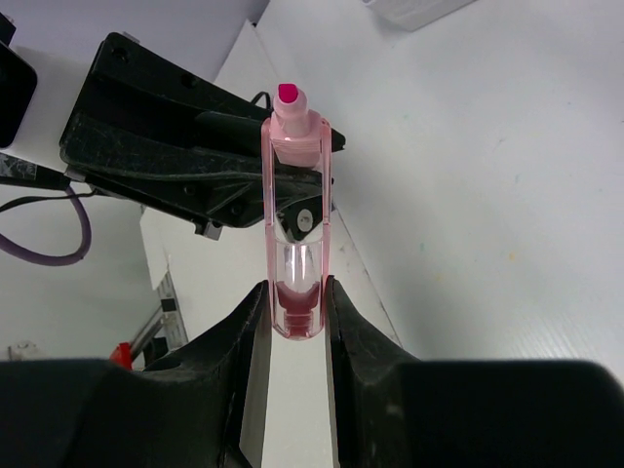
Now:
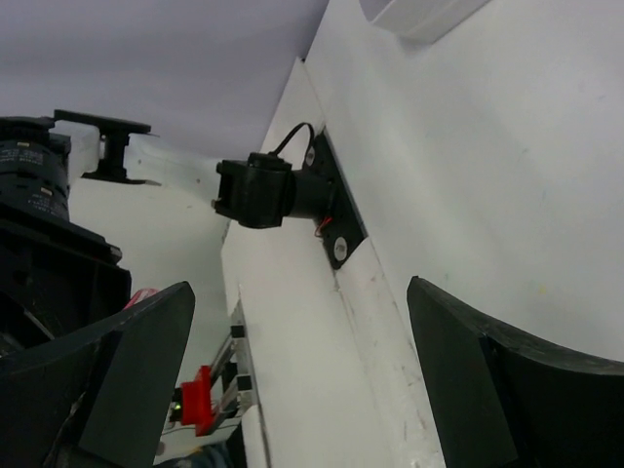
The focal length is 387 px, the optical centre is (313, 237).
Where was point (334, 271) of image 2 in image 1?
[296, 242]
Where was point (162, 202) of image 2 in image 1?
hidden
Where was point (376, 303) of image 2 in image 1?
[345, 271]
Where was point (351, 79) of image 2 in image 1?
[316, 53]
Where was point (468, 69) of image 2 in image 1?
[448, 61]
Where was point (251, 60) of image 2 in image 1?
[198, 17]
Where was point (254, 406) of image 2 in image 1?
hidden
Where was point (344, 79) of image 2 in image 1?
[308, 52]
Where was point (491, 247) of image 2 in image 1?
[466, 220]
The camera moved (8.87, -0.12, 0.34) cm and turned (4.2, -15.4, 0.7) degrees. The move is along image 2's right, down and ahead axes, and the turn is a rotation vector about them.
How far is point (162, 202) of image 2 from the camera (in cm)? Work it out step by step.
Same point in image 1: hidden, so can't triangulate
Depth by eye ≈ 89.6 cm
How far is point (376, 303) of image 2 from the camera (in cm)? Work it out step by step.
Same point in image 1: (345, 271)
Lens distortion: small
Without the rotation = (345, 271) rotated by (-4.2, 15.4, -0.7) degrees = (456, 302)
Disparity in x = 456 - 376 = 80 px
Pixels from centre = 456 - 313 = 143 px
Depth = (focal length * move right - pixels from centre * move ahead) / disparity = (387 * 8.87 - 143 * 0.34) / 80 = (3432.69 - 48.62) / 80 = 3384.07 / 80 = 42.3 cm
